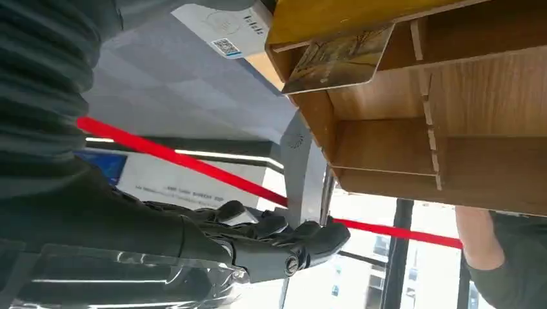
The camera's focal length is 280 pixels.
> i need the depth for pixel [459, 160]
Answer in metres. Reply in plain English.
Pixel [459, 160] lies at roughly 0.24 m from the camera.
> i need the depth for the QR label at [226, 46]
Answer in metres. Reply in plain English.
The QR label at [226, 46] lies at roughly 0.28 m from the camera.
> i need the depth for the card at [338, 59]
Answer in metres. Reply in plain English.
The card at [338, 59] lies at roughly 0.15 m from the camera.
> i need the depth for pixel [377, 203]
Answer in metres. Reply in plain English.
Pixel [377, 203] lies at roughly 3.44 m from the camera.
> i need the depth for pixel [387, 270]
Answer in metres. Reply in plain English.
Pixel [387, 270] lies at roughly 3.07 m from the camera.
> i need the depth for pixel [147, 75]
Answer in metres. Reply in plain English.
Pixel [147, 75] lies at roughly 2.38 m from the camera.
